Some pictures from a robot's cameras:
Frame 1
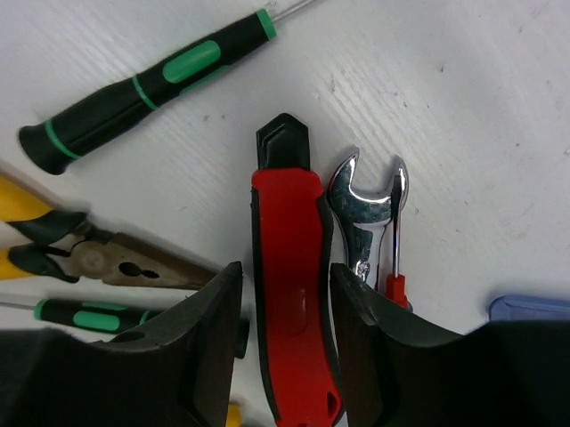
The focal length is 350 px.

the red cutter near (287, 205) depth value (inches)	5.3
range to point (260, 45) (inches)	4.8
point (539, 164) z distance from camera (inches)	5.7
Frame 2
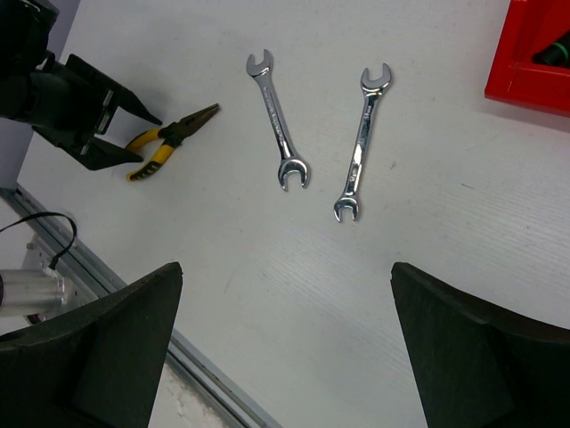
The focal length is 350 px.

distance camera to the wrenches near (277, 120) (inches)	14.6
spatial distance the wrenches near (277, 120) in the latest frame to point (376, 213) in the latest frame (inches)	5.8
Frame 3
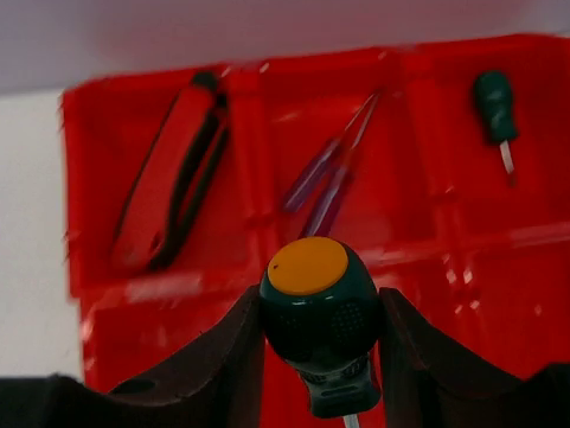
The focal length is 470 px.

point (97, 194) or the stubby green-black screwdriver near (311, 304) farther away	point (97, 194)
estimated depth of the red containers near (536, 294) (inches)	14.0
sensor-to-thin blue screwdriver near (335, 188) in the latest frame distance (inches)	14.2
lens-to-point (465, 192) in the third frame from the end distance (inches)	5.8
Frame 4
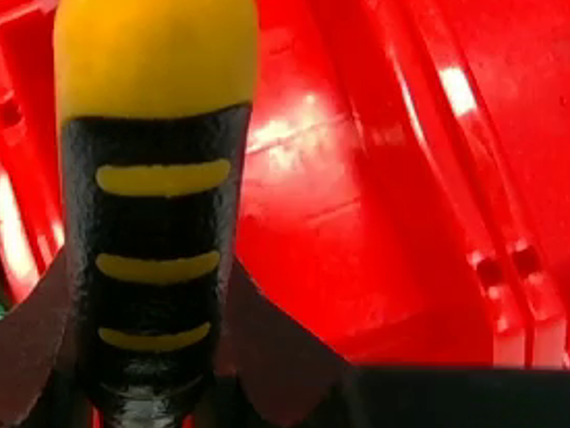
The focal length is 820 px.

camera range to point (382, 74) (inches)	9.5
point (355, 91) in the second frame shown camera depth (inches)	13.2
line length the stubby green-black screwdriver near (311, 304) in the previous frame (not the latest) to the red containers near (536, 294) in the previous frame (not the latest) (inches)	12.1
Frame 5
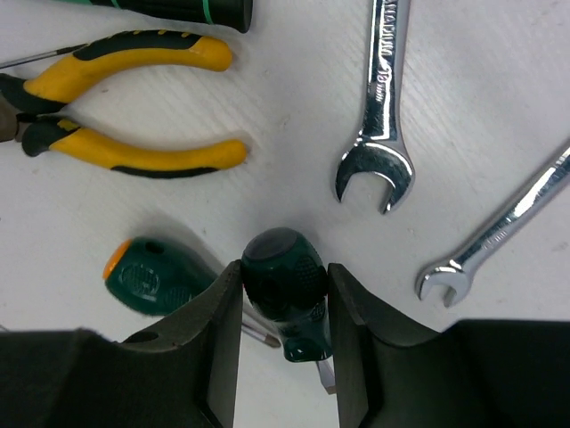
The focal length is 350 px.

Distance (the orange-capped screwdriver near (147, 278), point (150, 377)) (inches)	4.4
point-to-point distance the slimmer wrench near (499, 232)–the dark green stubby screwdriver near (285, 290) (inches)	4.1
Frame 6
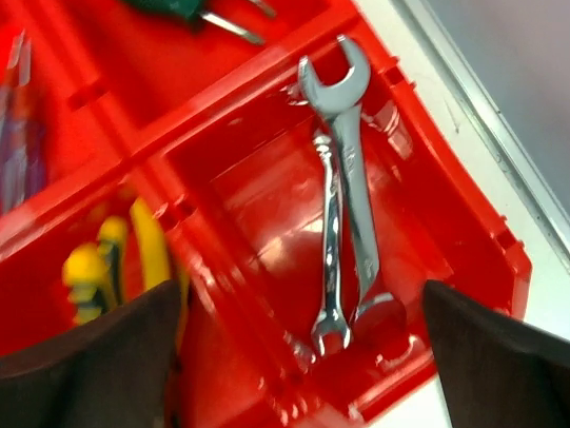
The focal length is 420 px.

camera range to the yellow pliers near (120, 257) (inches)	8.1
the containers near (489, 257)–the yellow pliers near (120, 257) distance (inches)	7.0
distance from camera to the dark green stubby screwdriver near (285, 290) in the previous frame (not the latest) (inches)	5.3
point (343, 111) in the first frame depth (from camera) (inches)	5.3
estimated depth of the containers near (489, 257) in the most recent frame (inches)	7.5
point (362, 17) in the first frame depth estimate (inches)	4.8
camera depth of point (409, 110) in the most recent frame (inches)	7.2
